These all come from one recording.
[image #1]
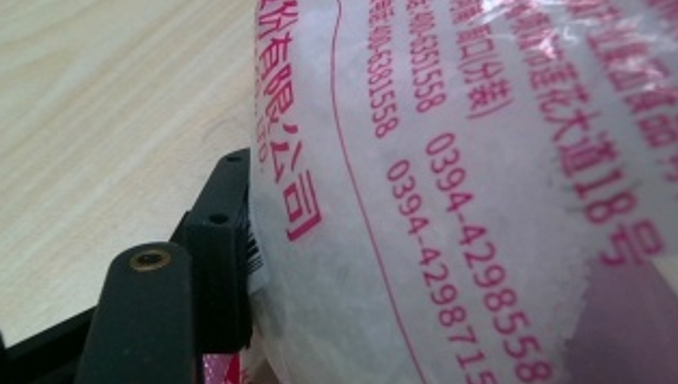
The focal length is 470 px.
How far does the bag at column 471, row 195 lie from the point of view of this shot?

0.055 m, roughly.

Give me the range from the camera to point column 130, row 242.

It's 0.119 m away.

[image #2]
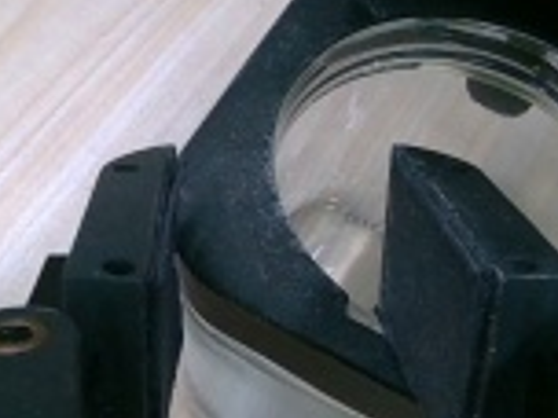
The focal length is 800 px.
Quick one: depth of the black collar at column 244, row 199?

Estimated at 0.112 m.

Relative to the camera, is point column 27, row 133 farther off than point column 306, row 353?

yes

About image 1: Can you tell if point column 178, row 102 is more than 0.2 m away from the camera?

no

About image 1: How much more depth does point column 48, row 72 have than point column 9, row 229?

The gap is 0.025 m.

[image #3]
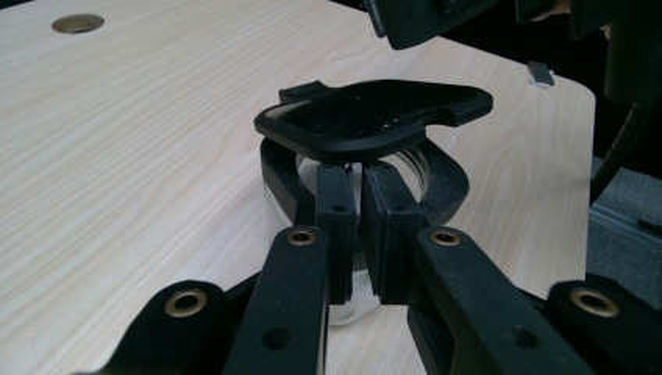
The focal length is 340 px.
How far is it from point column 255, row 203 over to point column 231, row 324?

roughly 0.167 m

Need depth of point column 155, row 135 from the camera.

0.262 m from the camera.

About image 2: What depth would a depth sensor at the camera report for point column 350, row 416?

I'd say 0.134 m.

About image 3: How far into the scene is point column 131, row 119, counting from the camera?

It's roughly 0.271 m from the lens.

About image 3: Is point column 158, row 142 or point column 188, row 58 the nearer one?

Looks like point column 158, row 142.

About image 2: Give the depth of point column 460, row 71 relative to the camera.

Estimated at 0.143 m.

